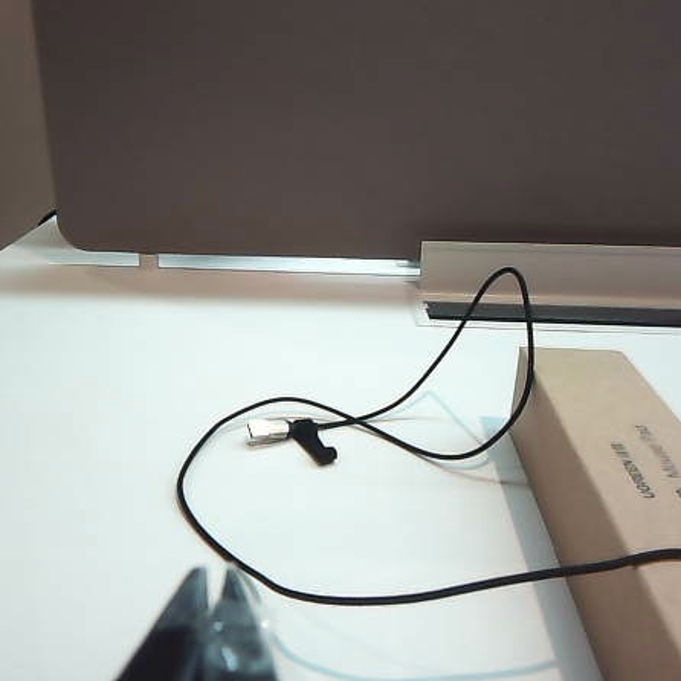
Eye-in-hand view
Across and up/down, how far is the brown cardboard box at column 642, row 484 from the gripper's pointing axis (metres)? The in-plane displacement from the gripper axis to the brown cardboard box at column 642, row 484 amounts to 0.174 metres right and 0.145 metres down.
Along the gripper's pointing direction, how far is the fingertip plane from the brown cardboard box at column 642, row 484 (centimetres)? The forward offset of the brown cardboard box at column 642, row 484 from the gripper's fingertips along the gripper's pointing direction is 18.2 centimetres.
